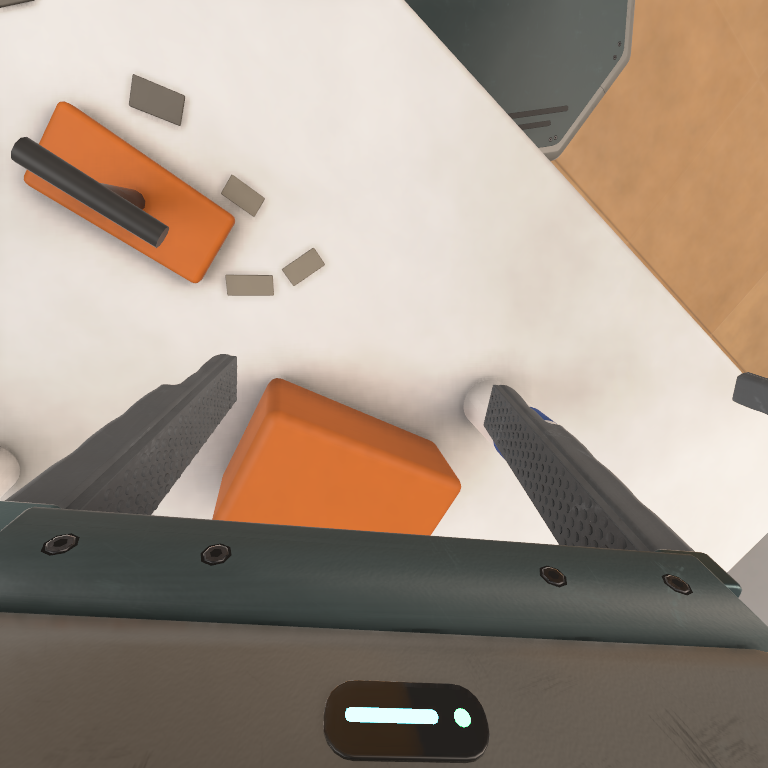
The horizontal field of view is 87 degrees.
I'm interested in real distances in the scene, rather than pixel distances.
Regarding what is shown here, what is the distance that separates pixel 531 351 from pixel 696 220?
128.8 cm

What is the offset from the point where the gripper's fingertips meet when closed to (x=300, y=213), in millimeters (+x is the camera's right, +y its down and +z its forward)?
(-63, -151, 141)

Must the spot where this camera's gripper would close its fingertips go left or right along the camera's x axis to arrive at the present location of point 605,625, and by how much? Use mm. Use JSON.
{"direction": "right", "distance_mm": 44}

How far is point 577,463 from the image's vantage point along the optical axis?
13.7 centimetres

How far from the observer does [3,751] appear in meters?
0.040

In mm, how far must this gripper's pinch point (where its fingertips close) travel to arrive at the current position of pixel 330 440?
140

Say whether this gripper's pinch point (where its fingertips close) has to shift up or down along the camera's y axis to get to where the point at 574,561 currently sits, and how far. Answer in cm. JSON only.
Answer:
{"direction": "down", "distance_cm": 2.9}

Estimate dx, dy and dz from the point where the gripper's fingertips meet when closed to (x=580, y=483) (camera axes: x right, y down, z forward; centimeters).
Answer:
(7.1, 2.7, -8.1)

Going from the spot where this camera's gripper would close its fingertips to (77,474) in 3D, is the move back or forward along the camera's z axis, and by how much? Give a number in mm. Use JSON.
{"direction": "back", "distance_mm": 111}

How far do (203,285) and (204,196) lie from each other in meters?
0.073

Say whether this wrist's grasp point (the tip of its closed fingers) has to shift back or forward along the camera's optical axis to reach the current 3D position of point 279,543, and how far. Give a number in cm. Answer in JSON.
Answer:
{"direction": "back", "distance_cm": 13.7}

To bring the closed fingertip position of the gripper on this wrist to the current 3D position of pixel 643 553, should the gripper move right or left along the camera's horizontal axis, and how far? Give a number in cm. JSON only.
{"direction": "right", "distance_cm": 6.1}

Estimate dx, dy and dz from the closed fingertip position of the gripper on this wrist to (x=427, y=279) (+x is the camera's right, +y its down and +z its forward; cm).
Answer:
(5.2, -10.6, 18.8)

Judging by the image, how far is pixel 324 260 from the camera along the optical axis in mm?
368

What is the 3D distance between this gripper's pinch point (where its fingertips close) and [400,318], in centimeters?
21.0

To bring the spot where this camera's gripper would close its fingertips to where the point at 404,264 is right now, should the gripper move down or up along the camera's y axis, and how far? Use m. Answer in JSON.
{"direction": "up", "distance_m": 0.118}

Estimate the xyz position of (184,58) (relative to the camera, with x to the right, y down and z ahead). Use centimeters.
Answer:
(-14.5, -23.7, 29.5)

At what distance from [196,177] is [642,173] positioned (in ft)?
4.428

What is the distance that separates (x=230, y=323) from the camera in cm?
37.0

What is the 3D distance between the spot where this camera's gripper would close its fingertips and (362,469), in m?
0.161
